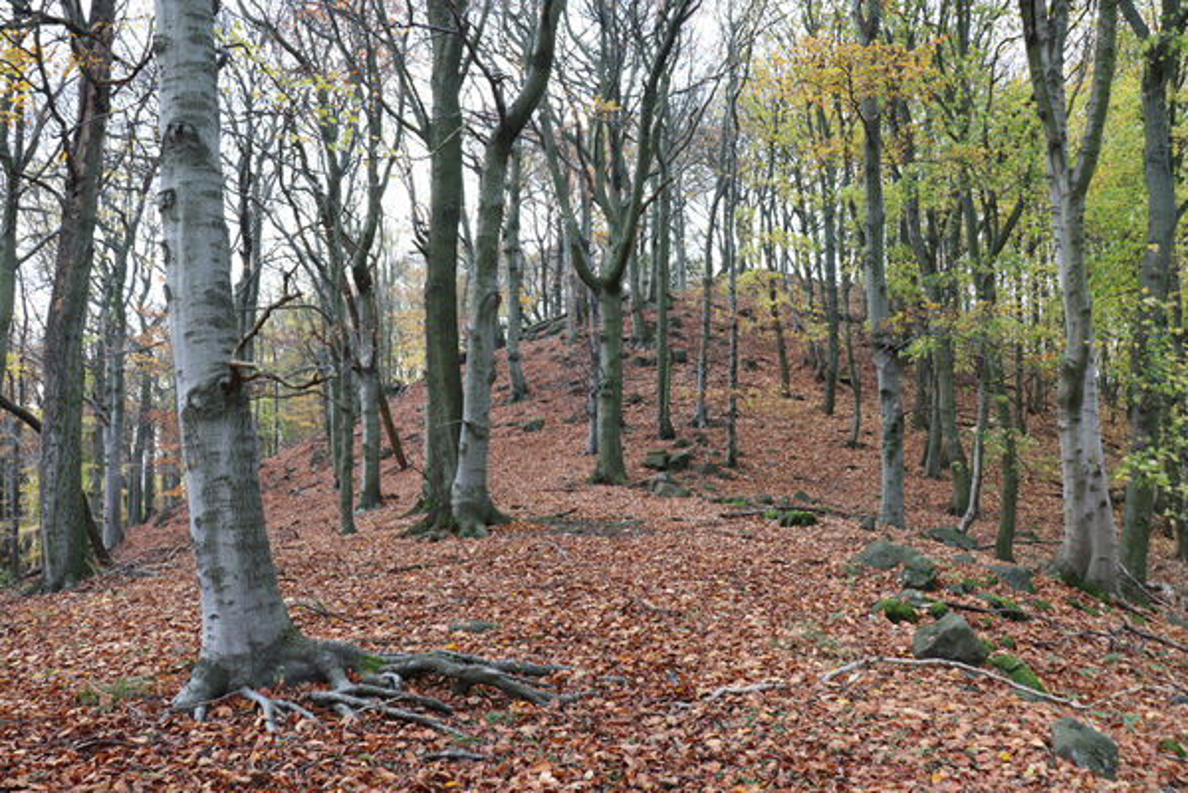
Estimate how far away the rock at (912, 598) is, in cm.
612.5
